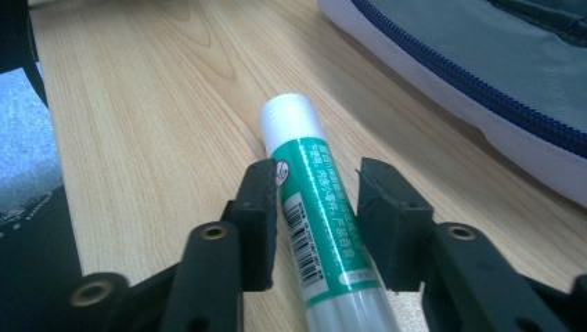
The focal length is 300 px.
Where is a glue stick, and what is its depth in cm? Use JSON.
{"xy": [344, 292], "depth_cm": 7.7}
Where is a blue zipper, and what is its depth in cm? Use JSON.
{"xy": [557, 133], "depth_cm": 9.1}
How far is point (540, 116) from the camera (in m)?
0.09
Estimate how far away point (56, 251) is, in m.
0.20
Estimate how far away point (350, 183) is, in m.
0.12
